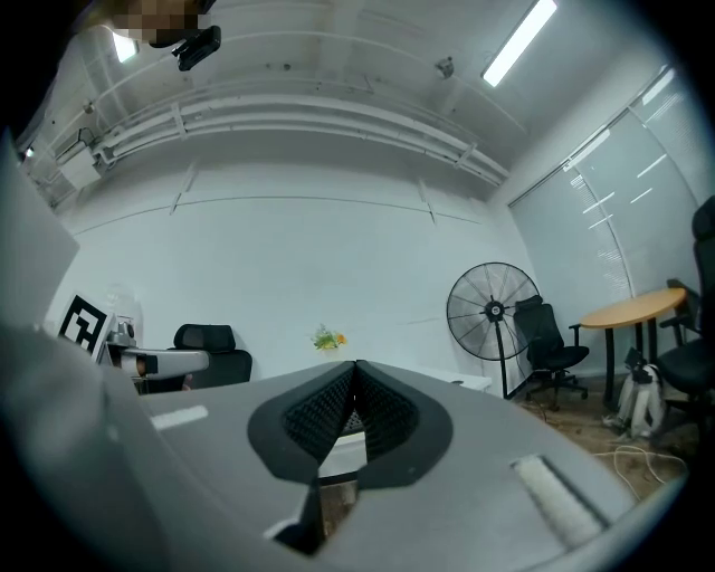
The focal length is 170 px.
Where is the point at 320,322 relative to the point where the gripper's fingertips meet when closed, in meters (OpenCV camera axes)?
(-0.237, 0.200, 0.926)

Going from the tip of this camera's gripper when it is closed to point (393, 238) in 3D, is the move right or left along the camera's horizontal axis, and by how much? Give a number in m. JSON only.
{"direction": "right", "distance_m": 0.301}

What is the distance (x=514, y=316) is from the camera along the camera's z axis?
1.028 m

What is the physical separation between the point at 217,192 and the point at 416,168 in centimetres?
220.6

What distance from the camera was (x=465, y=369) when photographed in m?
1.186

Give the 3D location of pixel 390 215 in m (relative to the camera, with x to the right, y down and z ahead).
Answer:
(0.287, -0.609, 1.456)

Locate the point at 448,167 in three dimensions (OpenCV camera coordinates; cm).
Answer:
(138.8, -178.4, 213.6)

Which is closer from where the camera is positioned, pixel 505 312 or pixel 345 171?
pixel 505 312

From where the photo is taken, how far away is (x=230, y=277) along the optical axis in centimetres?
95.8

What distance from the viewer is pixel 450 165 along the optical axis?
2.173m

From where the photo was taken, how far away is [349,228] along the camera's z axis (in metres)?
1.295

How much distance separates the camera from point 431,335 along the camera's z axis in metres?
1.204

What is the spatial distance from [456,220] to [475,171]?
772mm

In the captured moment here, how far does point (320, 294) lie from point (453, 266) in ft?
4.025

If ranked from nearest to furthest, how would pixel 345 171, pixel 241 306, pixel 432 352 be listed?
pixel 241 306
pixel 432 352
pixel 345 171

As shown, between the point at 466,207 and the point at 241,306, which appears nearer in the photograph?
the point at 241,306

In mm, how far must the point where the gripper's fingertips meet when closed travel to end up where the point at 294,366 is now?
996

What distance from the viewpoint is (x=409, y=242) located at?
1410 mm

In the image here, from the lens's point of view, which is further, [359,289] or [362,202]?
[362,202]

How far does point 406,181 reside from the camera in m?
1.708

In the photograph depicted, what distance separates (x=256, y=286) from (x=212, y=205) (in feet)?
2.806

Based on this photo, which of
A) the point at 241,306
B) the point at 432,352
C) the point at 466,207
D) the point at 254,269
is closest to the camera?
the point at 241,306

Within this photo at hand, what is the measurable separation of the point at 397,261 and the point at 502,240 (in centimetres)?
178.7

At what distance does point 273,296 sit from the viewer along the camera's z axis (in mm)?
1000

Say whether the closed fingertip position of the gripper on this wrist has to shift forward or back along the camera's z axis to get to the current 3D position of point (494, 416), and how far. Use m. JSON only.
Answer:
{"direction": "back", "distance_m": 0.060}

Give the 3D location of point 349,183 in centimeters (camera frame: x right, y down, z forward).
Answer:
(-9.2, -93.7, 147.3)

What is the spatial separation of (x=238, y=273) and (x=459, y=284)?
1.664 m
